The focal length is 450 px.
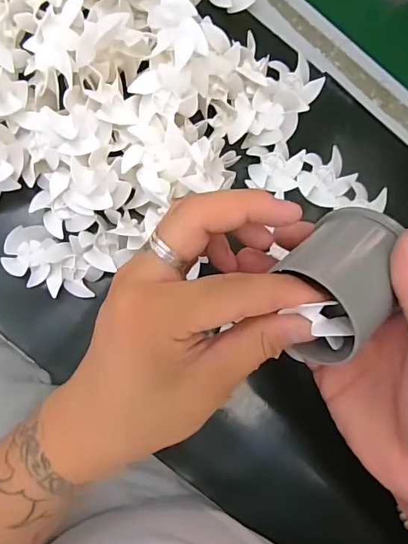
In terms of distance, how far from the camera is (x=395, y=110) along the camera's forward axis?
366mm

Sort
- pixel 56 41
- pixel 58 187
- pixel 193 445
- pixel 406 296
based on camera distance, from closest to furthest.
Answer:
pixel 406 296
pixel 56 41
pixel 58 187
pixel 193 445

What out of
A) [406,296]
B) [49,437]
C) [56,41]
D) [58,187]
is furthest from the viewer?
[58,187]

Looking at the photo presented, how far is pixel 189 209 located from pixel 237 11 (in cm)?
23.0

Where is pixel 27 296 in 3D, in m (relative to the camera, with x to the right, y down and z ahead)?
(-0.125, 0.017, 0.312)

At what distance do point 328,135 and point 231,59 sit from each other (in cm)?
9.9

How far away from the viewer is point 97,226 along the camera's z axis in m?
0.310

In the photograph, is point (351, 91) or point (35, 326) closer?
point (35, 326)

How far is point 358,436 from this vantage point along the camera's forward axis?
9.01 inches

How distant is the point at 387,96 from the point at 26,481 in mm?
363

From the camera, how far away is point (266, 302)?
0.188 meters

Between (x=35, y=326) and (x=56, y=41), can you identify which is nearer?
(x=56, y=41)

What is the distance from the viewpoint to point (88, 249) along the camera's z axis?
305 millimetres

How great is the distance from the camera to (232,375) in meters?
0.198

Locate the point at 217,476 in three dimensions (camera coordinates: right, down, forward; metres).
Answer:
(0.010, 0.154, 0.340)

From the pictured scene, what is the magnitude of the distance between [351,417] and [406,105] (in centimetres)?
26.2

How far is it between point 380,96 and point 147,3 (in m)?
0.191

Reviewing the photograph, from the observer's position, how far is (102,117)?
0.925 ft

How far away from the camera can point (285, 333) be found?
20.3 centimetres

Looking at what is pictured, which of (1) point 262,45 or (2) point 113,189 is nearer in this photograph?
(2) point 113,189

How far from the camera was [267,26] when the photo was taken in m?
0.348

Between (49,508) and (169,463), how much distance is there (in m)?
0.121

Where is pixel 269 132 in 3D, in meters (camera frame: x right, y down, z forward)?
(0.047, -0.100, 0.329)
